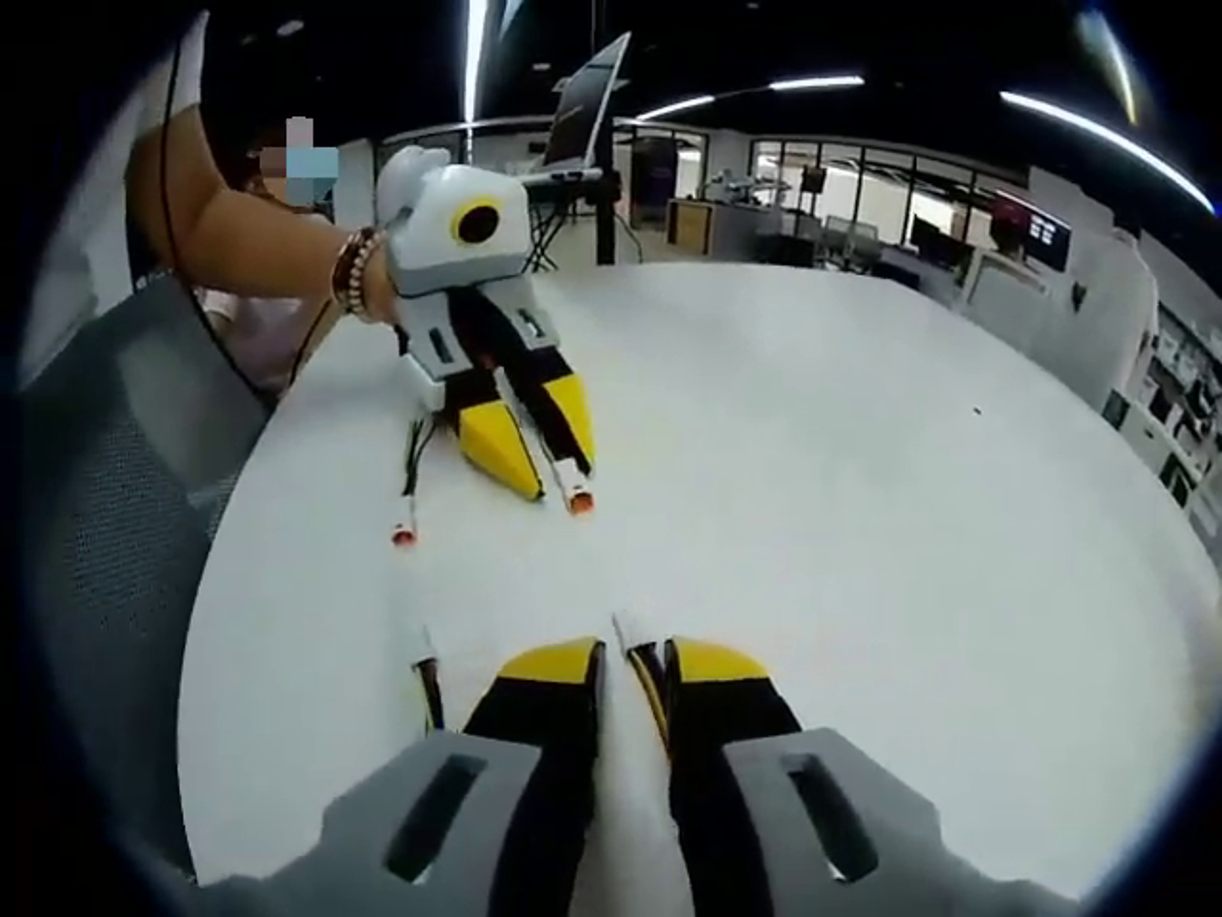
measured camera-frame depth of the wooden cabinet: 431.3 cm
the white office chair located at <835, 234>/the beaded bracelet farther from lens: the white office chair
